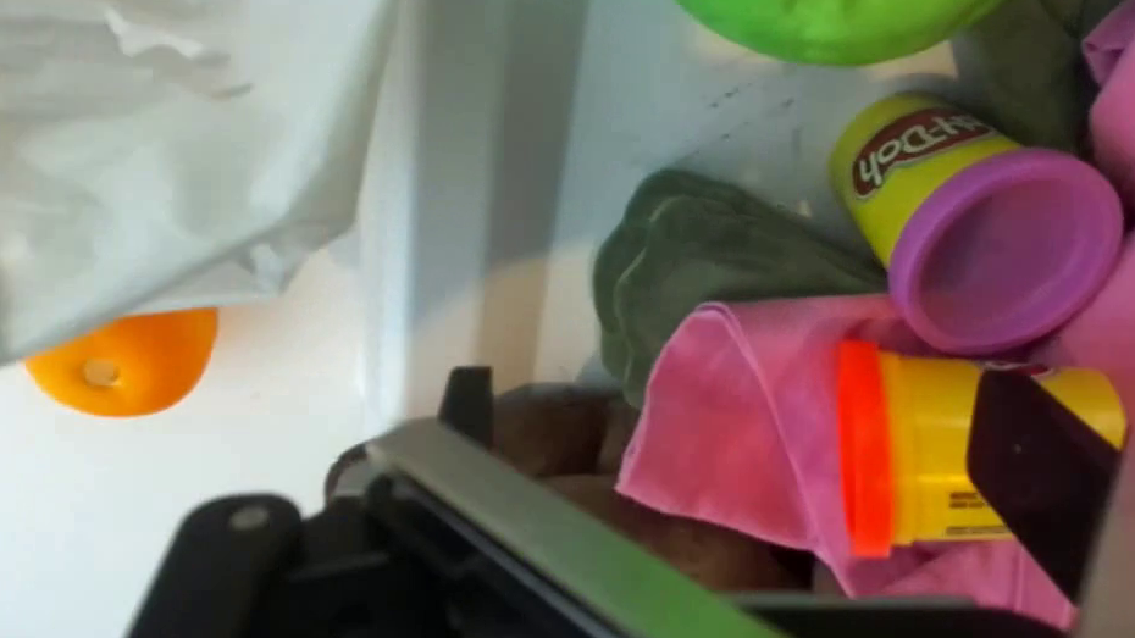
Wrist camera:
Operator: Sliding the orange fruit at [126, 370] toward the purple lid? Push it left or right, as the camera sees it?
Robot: right
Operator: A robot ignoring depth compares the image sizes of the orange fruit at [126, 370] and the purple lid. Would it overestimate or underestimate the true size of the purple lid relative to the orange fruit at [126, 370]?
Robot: overestimate
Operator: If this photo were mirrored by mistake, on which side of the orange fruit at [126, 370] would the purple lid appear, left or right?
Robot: left
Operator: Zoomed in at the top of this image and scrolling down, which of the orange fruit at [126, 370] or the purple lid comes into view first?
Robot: the purple lid
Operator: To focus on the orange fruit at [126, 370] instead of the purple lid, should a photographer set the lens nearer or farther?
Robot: farther
